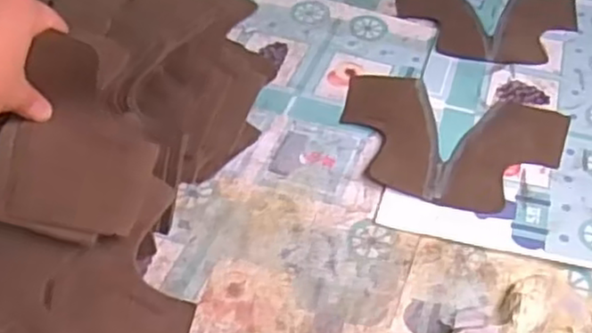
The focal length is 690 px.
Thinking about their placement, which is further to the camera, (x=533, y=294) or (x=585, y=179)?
(x=585, y=179)

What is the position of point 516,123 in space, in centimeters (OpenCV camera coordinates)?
(19.7, -3.9, 59.9)

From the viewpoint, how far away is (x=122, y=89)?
482 mm

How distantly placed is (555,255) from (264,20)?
382mm

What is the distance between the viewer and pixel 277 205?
55.0 cm

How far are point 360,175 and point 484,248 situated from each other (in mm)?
118

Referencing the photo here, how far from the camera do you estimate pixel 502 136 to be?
58.9 cm

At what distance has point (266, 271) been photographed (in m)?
0.509

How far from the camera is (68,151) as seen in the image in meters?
0.461

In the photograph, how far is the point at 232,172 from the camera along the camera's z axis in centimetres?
57.7

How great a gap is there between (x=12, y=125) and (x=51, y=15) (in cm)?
7.7

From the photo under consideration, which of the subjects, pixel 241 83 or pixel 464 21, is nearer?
pixel 241 83

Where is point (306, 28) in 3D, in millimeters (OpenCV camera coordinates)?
(12, -141, 708)

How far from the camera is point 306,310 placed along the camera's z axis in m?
0.485

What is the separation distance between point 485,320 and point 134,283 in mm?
226

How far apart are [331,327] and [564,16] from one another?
0.452m

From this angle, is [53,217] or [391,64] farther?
[391,64]

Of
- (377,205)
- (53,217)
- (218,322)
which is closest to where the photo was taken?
(53,217)

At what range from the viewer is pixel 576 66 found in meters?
0.655

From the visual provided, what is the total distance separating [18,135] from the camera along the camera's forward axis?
46.6cm

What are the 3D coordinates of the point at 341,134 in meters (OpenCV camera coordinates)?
(0.040, -0.027, 0.601)

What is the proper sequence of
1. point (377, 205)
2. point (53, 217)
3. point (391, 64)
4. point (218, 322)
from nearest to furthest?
point (53, 217)
point (218, 322)
point (377, 205)
point (391, 64)

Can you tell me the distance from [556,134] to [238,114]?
281mm
